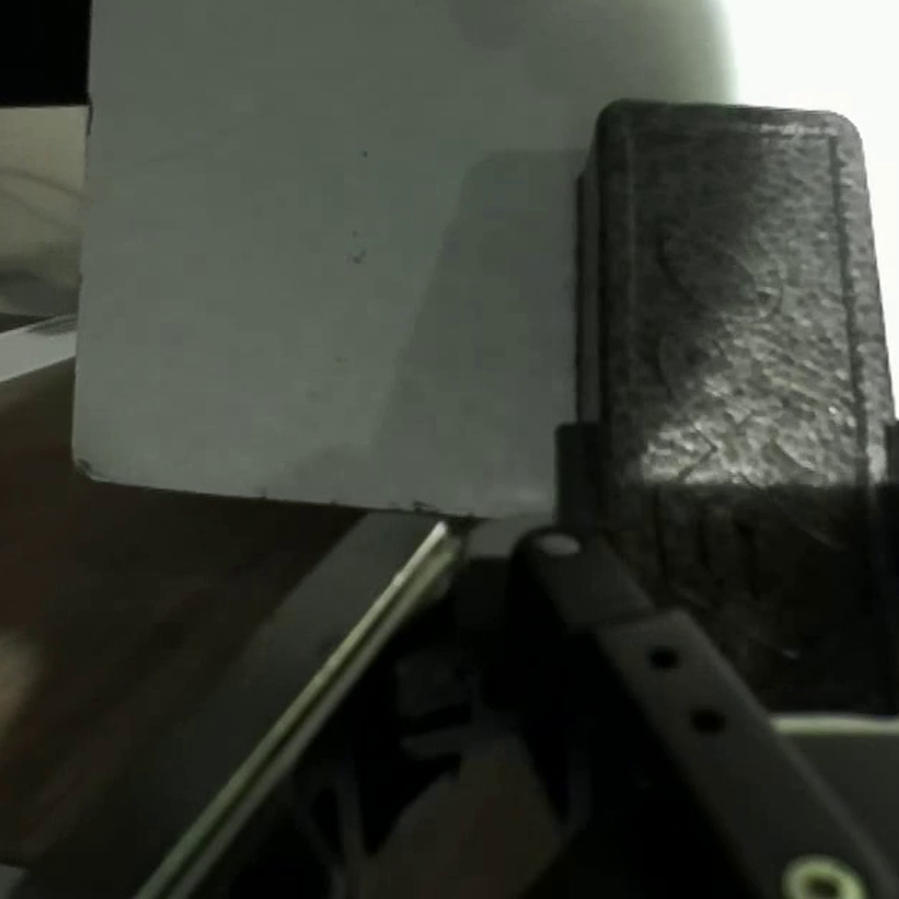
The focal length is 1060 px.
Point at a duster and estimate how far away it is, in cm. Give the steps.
Position in the image: (742, 280)
Edges: (583, 426), (891, 392)
Span in pixels = sqrt((891 - 583)^2 + (426 - 392)^2) = 310 px
True span: about 5.1 cm
Depth = focal length * true span / span in pixels = 1060 * 5.1 / 310 = 17.4 cm
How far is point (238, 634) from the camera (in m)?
0.534
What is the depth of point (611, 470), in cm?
16.3
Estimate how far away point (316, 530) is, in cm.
67.2
